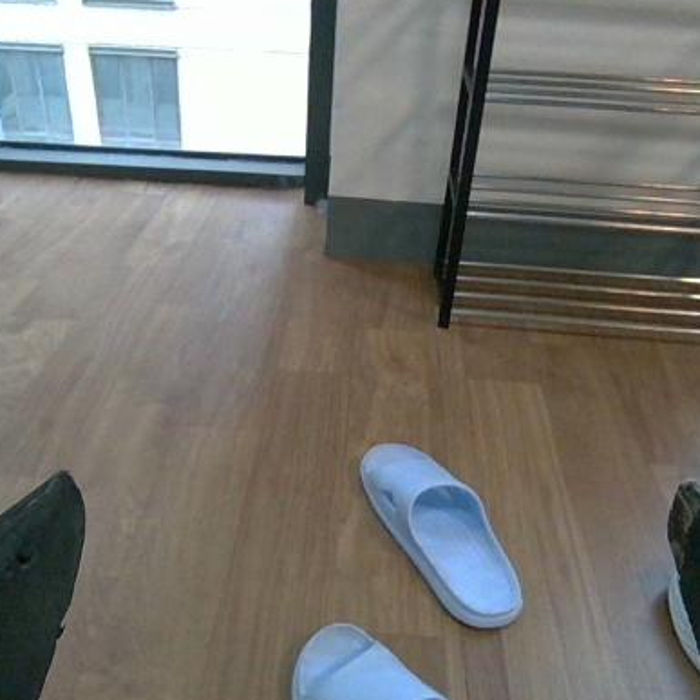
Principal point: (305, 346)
1. Estimate the camera-relative 3D coordinates of the pale blue slipper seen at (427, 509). Units: inches. Axes: x forward, y left, z up.
(29.3, -5.0, -6.6)
